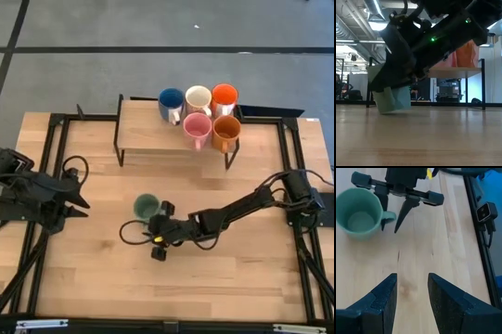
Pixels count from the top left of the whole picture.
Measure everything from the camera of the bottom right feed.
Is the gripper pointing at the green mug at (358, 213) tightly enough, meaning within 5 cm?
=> No.
